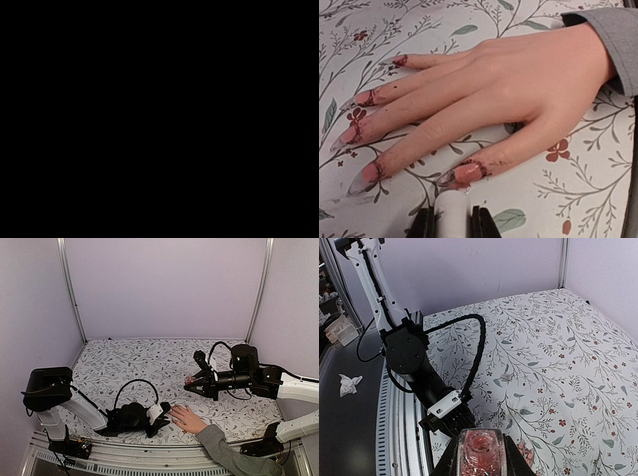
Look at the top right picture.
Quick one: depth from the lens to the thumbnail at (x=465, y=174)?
About 12.6 cm
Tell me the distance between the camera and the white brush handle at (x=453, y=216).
About 8.7 cm
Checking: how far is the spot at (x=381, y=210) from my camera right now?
About 12.2 cm
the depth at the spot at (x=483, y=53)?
About 14.7 cm
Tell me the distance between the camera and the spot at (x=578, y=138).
About 15.5 cm
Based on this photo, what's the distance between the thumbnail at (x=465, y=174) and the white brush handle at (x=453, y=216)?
About 4.0 cm
